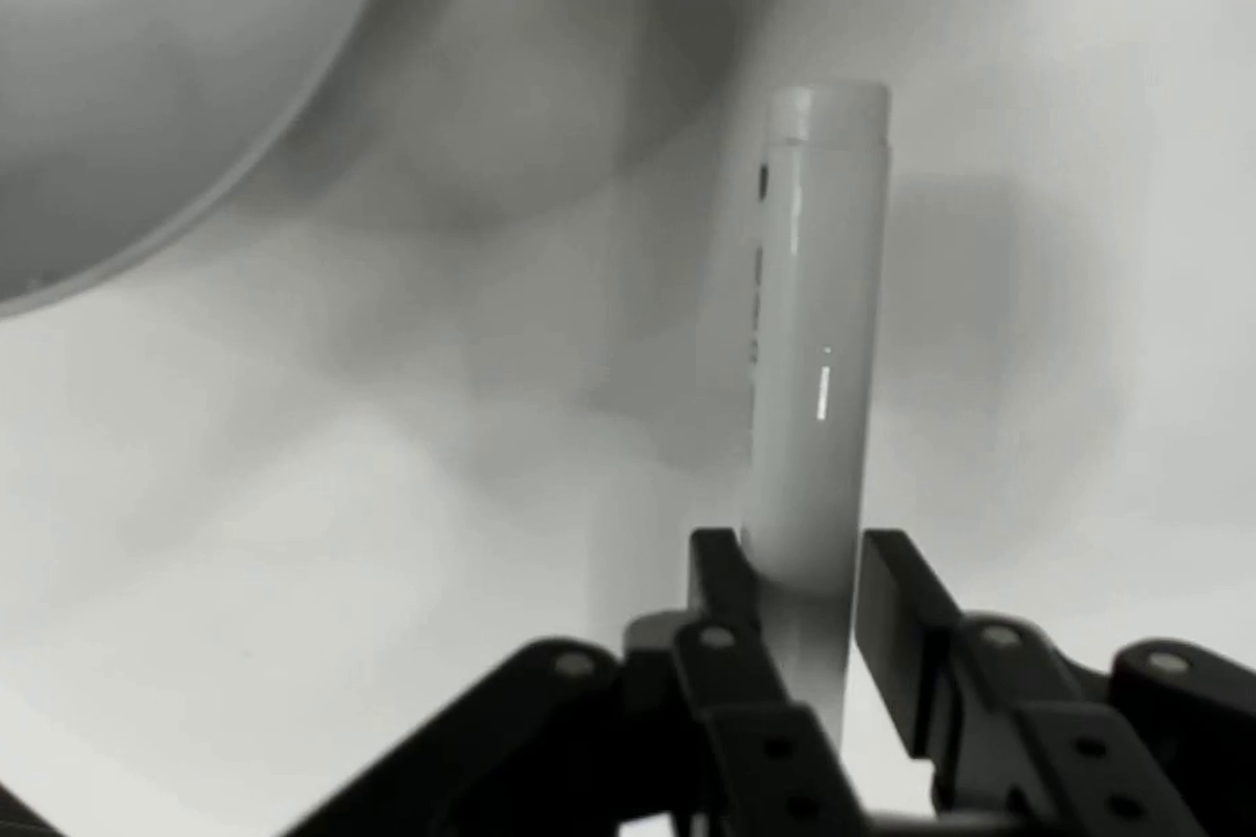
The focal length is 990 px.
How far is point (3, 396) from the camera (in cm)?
20.7
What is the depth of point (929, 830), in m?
0.10
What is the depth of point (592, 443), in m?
0.21
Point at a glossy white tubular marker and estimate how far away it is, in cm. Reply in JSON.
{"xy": [828, 156], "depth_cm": 13.8}
